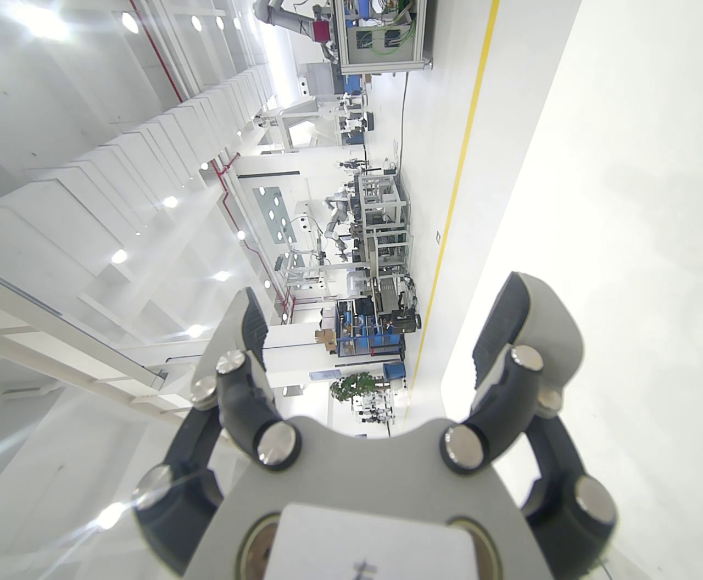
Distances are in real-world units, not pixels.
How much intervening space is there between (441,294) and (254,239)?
553.8 cm

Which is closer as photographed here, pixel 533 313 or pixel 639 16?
pixel 533 313

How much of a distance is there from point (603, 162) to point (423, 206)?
332.4 cm

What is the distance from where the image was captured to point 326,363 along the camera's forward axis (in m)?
5.62

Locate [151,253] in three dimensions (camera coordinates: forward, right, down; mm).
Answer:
(4014, -3628, -290)

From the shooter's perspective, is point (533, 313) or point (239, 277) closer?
point (533, 313)

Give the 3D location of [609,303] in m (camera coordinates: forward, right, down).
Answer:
(0.225, 0.218, 0.030)

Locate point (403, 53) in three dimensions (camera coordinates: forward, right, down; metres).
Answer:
(2.548, 0.325, -2.274)

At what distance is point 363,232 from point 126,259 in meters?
3.77

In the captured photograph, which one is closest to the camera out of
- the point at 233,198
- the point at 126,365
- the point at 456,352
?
the point at 456,352

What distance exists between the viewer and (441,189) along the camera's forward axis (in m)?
2.69

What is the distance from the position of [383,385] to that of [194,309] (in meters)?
4.39

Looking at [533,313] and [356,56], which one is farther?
[356,56]

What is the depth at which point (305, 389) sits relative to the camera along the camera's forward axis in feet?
21.31

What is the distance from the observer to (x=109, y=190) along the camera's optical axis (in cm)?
278.1

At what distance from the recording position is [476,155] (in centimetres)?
191.9

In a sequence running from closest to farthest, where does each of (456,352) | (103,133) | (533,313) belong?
(533,313), (456,352), (103,133)

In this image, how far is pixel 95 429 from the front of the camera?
3547 mm

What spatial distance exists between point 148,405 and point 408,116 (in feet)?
21.43

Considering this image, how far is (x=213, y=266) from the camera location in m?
5.38

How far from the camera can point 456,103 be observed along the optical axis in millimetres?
2189

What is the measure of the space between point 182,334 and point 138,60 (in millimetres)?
4458

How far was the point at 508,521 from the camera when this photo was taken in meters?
0.05
